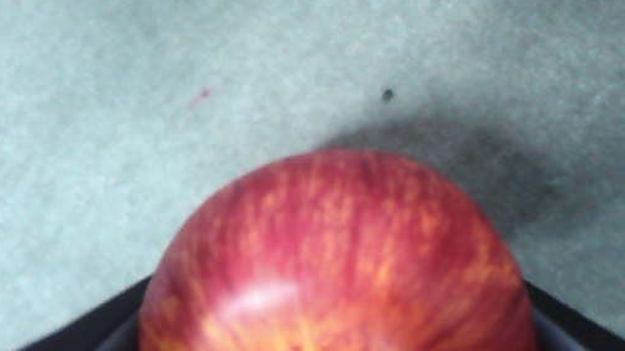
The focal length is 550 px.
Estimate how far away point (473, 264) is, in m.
0.085
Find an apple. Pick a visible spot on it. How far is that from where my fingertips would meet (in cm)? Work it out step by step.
Where the fingertips would meet: pixel (338, 279), depth ≈ 13.4 cm
Apple: pixel (338, 314), depth ≈ 8.0 cm
Forward = object depth − fingertip depth = 8.0 − 13.4 = -5.4 cm
Right of the fingertips ≈ 0.0 cm
Down from the fingertips ≈ -0.5 cm
Straight-line distance = √(forward² + right² + down²) = √((-5.4)² + 0.0² + (-0.5)²) = 5.4 cm
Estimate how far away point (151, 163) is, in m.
0.152
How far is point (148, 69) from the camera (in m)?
0.149
